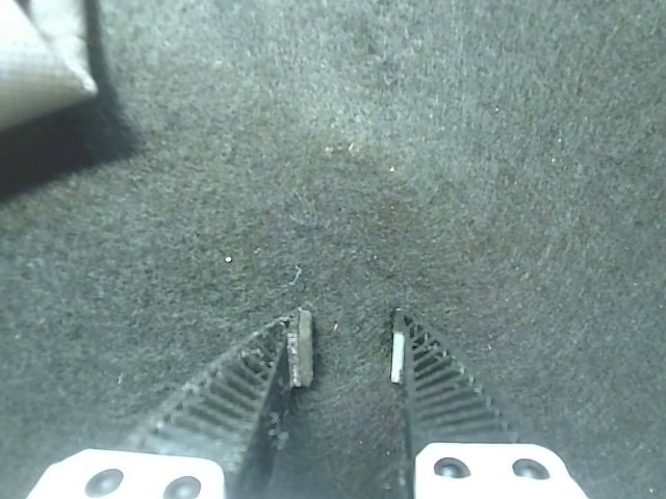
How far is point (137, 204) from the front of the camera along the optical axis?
135 millimetres

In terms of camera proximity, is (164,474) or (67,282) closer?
(164,474)

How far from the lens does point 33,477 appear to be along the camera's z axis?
5.41 inches

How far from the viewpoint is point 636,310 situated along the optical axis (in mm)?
151

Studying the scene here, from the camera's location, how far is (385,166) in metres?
0.140

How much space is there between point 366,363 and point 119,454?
0.260 feet

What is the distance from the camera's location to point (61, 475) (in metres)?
0.080

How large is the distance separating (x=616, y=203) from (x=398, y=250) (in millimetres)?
71

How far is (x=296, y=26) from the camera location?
5.38 inches

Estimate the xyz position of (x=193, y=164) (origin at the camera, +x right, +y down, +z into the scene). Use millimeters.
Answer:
(-39, -22, 136)

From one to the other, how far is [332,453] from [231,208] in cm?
8.2

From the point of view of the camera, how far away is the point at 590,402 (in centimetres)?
15.2

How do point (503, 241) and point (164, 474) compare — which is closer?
point (164, 474)

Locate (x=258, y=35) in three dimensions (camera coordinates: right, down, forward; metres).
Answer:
(-0.020, -0.059, 0.136)

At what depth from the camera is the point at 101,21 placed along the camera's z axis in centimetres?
12.8

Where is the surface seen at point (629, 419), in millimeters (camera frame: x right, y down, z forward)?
(98, 57, 153)

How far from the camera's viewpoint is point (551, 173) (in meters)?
0.147

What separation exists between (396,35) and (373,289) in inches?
2.97

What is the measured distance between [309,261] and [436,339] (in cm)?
4.4

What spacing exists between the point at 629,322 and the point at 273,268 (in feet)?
0.375
